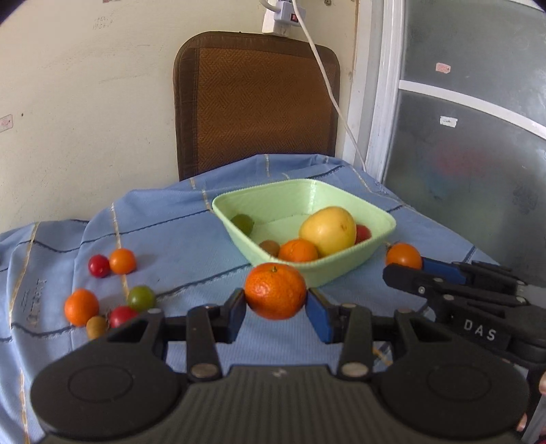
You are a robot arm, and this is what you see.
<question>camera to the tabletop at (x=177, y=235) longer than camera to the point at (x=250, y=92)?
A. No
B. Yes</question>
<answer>A</answer>
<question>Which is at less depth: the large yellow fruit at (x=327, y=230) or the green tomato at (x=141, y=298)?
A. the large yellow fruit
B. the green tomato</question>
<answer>B</answer>
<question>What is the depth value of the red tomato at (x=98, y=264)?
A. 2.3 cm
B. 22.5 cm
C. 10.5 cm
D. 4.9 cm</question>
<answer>B</answer>
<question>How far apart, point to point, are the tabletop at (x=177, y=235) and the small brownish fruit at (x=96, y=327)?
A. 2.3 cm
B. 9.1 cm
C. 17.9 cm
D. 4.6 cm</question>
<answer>C</answer>
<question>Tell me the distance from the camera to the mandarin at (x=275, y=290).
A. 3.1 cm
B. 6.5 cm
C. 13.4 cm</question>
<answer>C</answer>
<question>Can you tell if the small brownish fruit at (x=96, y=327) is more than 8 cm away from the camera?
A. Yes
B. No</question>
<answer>A</answer>
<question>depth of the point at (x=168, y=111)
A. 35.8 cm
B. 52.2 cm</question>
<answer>A</answer>
